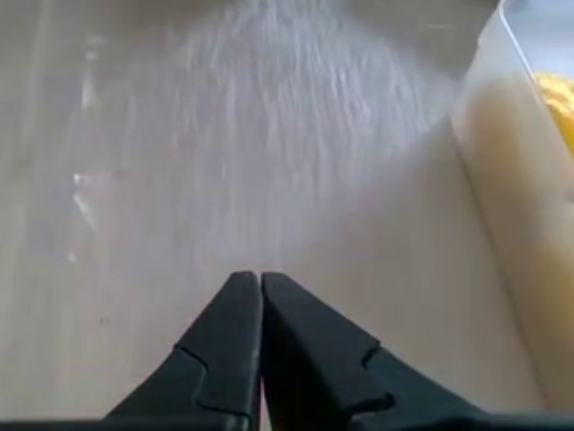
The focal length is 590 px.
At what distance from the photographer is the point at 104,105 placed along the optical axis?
27.7cm

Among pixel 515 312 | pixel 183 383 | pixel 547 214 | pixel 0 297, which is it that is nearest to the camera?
pixel 183 383

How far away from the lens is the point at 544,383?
252 millimetres

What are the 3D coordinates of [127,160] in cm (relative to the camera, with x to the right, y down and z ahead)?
(-7.4, -2.6, 26.4)

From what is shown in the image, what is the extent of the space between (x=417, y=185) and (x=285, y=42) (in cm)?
11.0

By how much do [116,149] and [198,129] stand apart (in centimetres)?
4.2

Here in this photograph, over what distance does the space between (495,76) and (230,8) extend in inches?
5.89

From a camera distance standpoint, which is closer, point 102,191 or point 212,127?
point 102,191

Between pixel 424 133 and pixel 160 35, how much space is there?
151mm

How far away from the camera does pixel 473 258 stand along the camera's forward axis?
11.09 inches

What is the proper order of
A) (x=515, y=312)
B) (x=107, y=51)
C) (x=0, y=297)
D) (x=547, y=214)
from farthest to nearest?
(x=107, y=51) → (x=515, y=312) → (x=547, y=214) → (x=0, y=297)

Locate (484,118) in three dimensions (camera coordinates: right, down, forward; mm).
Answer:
(92, -46, 290)

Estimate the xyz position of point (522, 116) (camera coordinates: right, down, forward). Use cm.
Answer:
(10.0, -4.3, 26.4)

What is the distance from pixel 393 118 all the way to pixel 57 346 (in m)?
0.203

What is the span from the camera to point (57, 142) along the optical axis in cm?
26.0

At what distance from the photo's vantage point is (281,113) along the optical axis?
0.302 metres

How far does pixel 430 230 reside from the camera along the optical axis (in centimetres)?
28.4

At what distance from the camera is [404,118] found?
31.9 centimetres

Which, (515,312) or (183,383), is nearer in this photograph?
(183,383)

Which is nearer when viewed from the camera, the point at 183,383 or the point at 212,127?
the point at 183,383

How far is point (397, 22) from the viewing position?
1.189 feet

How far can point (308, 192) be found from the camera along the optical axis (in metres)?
0.280

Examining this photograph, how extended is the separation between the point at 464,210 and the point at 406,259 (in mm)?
44
